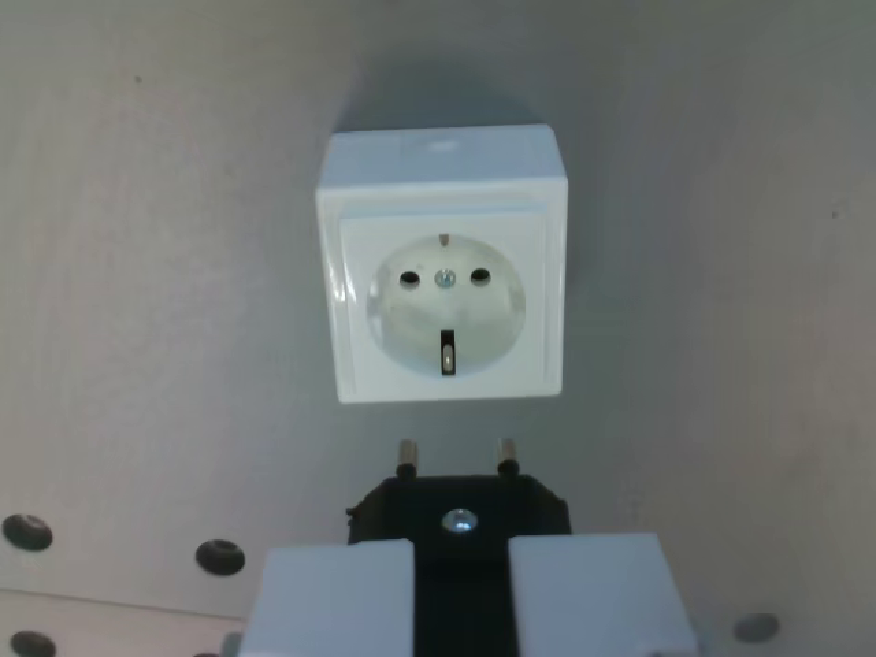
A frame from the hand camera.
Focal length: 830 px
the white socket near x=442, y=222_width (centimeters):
5.9
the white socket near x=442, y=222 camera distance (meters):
0.199
